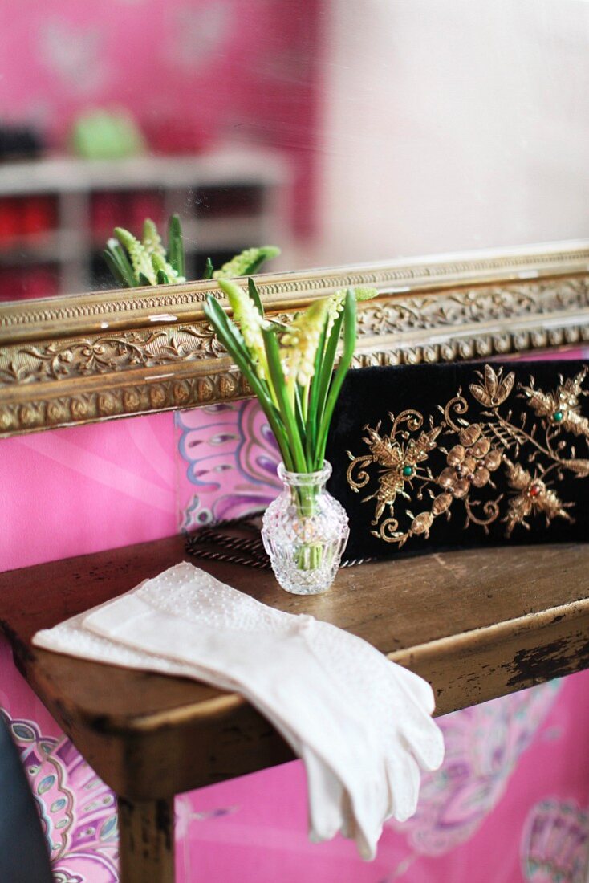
- From the viewpoint of this shot, is the green leaf seen at (339, 373) under 200 centimeters away?
1: Yes
2: No
- 1
- What is the depth value of the white lady's glove seen at (295, 690)?
1: 174.0 centimeters
2: 79.9 centimeters
- 2
- How far away does the small glass vase seen at (306, 532) sit from the point where this was shot?
1: 53.4 centimeters
2: 90.1 centimeters
- 2
- Tell me if the spot at pixel (69, 204) is beyond 200 centimeters from the camera.
1: Yes
2: No
- 2
- What's the camera's distance to the spot at pixel (571, 636)?
1: 145.6 centimeters
2: 92.3 centimeters
- 2
